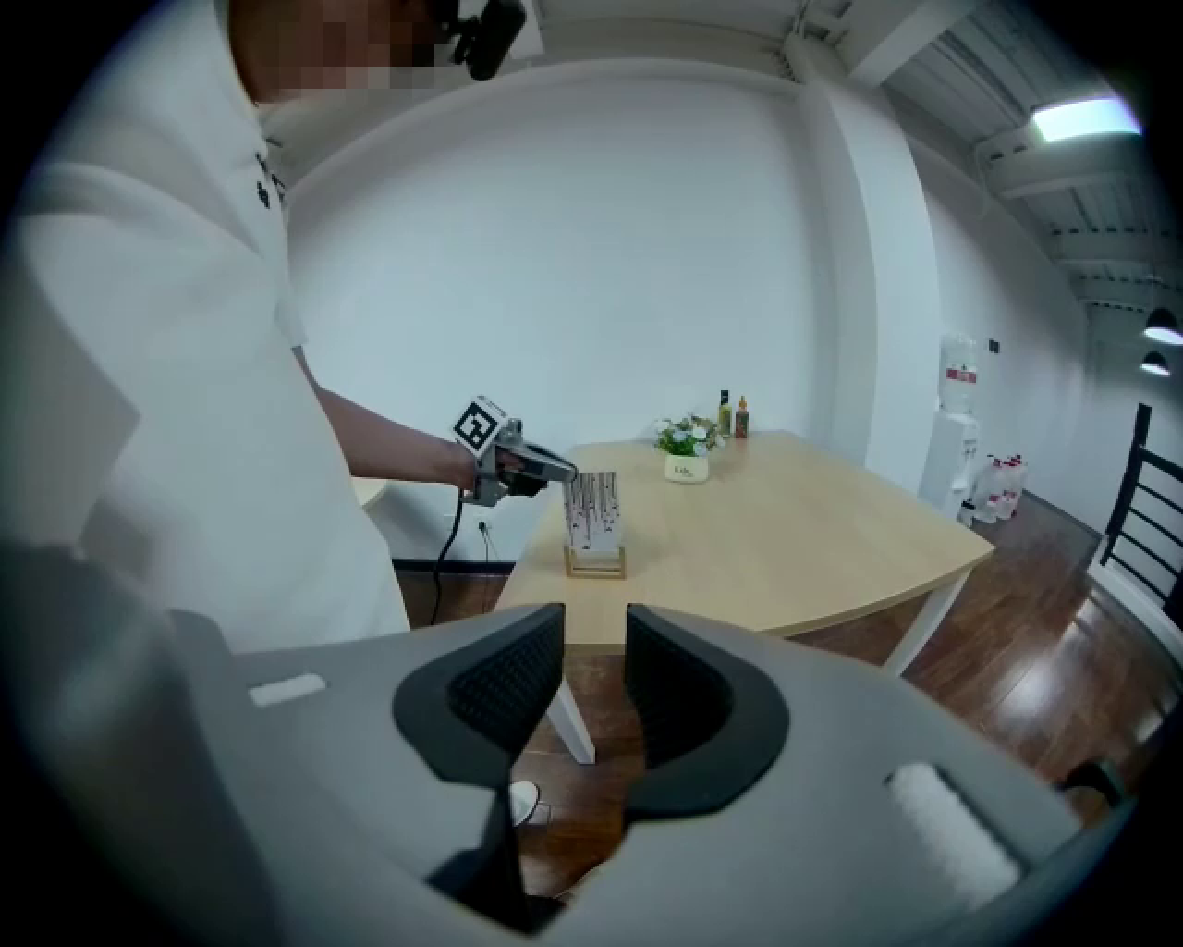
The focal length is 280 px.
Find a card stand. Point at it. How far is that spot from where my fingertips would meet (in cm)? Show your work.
Where the fingertips would meet: pixel (575, 602), depth ≈ 10.7 cm
Card stand: pixel (596, 572), depth ≈ 44.9 cm
Ahead = object depth - fingertip depth = 44.9 - 10.7 = 34.2 cm
Right of the fingertips ≈ 1.2 cm
Down from the fingertips ≈ 11.6 cm
Straight-line distance = sqrt(ahead^2 + right^2 + down^2) = sqrt(34.2^2 + 1.2^2 + 11.6^2) = 36.1 cm
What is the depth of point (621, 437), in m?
1.23
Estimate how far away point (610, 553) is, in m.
0.44
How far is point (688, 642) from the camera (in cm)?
7.7
